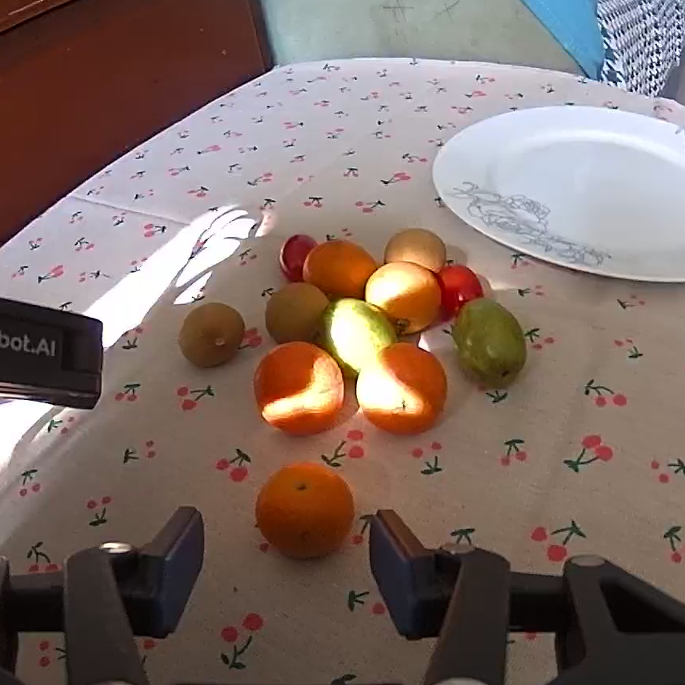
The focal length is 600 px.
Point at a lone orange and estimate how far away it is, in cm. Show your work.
Location: (303, 509)
Edges: (266, 481), (344, 541)
Apparent size = sqrt((344 - 266)**2 + (541 - 481)**2) = 98 px
Real size ~ 3.0 cm
Depth = focal length * real size / apparent size = 600 * 3.0 / 98 = 18.4 cm
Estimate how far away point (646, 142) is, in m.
0.32
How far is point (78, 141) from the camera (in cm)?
42.5
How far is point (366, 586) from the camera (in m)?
0.18
